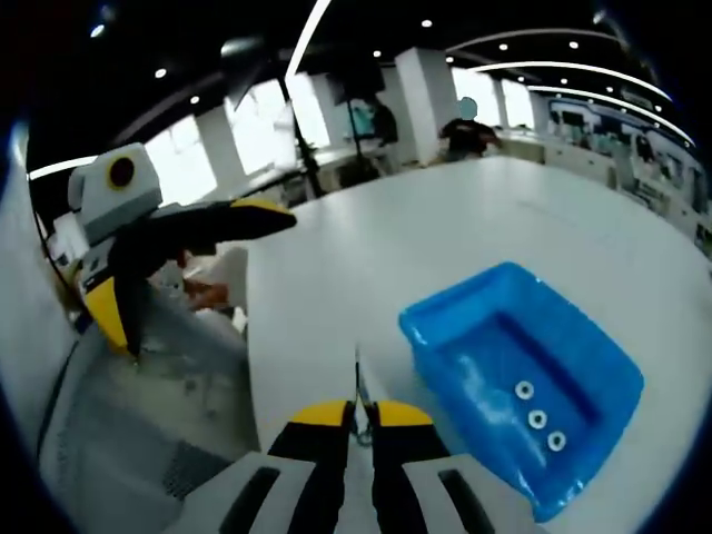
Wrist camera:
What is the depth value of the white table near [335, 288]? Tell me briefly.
Approximately 299 millimetres.

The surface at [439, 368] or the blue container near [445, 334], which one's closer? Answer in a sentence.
The surface at [439, 368] is nearer.

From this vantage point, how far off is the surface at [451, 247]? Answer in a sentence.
That's 315 millimetres.

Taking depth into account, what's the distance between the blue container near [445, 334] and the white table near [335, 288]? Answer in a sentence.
My estimate is 157 millimetres.

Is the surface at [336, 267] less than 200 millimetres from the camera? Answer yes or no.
no

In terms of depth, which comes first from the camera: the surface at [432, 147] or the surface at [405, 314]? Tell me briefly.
The surface at [405, 314], I think.

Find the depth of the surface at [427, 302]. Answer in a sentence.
Its depth is about 169 millimetres.

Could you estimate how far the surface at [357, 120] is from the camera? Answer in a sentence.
It's roughly 1507 millimetres from the lens.

